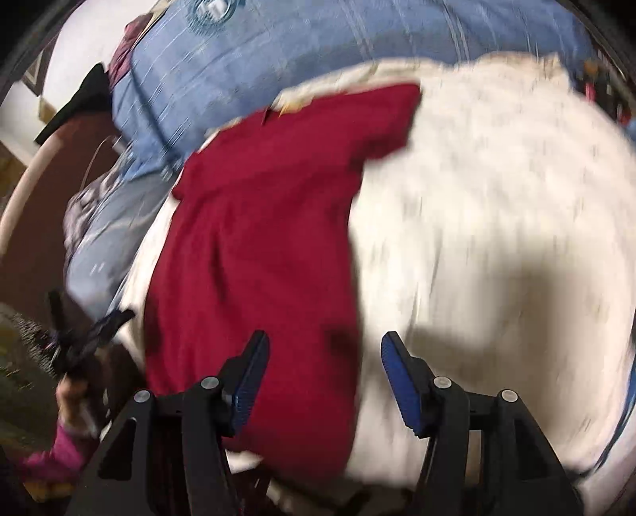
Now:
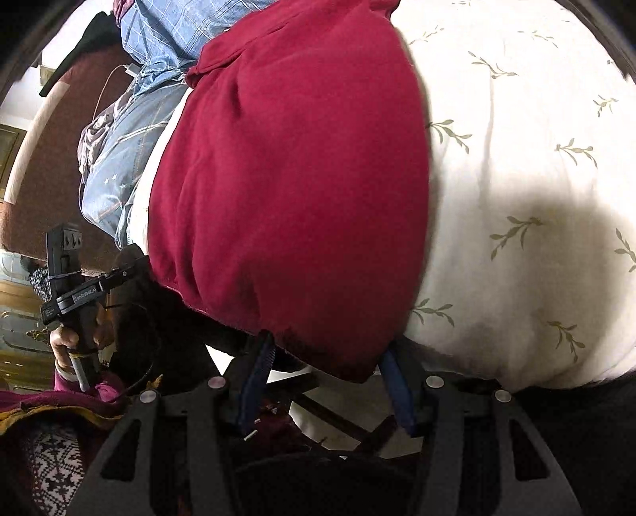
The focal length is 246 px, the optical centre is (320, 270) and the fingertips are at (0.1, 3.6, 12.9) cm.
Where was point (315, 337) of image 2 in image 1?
[286, 457]
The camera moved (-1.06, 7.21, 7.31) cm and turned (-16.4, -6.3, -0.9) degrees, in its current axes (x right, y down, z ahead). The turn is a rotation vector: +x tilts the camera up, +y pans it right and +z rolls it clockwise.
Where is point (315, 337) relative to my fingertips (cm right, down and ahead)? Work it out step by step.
Match in image 1: (286, 457)
Lens distortion: too large to triangulate
Estimated depth ≈ 11.0 cm
Right of the camera = (x − centre x) × depth ÷ focal length = (315 − 320) × 11.0 ÷ 246 = -0.2 cm
Down from the camera = (y − centre y) × depth ÷ focal length = (337 − 270) × 11.0 ÷ 246 = 3.0 cm
Offset = (right, down, depth) − fingertips = (-0.2, 3.0, 11.0) − (0.1, 3.6, 12.9) = (-0.3, -0.6, -1.9) cm
Would closing now pinch that exact spot? maybe
